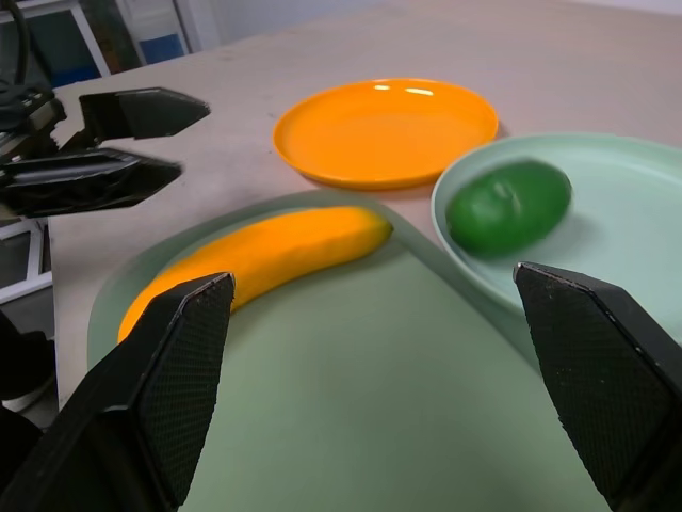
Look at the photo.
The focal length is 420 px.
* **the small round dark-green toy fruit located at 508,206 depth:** 0.235 m
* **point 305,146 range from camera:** 0.379 m
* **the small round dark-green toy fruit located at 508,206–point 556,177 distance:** 0.035 m
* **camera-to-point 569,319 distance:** 0.080 m
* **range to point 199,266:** 0.223 m
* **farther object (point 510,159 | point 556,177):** point 510,159
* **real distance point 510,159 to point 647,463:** 0.279 m
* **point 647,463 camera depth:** 0.061 m
